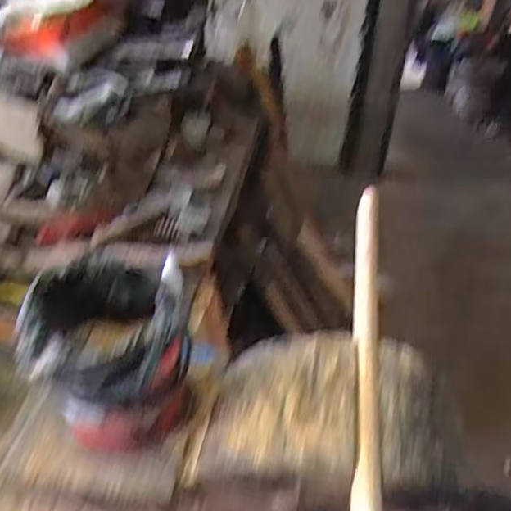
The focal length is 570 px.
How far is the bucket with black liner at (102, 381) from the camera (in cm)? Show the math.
Opposite edges: (100, 254), (101, 450)
True size ~ 17.0 cm
Size in the image = sqrt((101 - 100)**2 + (450 - 254)**2) = 196 px
Depth = focal length * true size / size in the image = 570 * 17.0 / 196 = 49.4 cm
